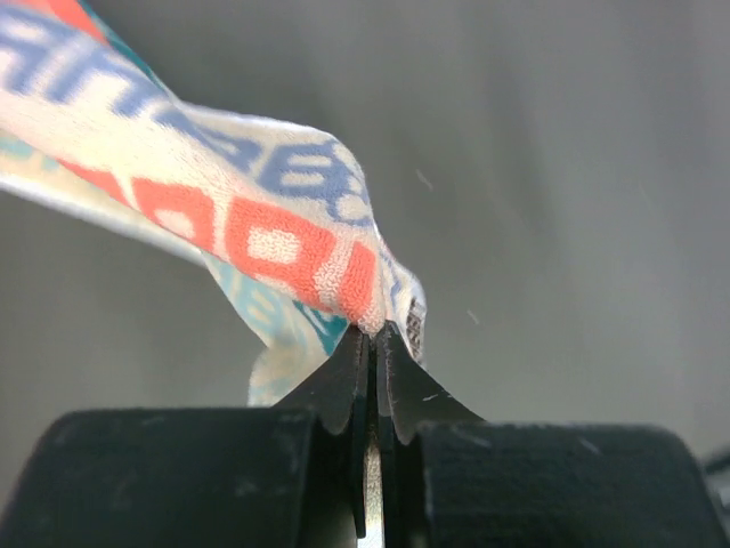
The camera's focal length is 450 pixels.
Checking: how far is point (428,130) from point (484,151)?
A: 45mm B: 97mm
A
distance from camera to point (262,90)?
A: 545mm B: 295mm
B
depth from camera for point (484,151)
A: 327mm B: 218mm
A
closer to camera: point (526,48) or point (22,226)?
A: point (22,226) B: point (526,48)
A
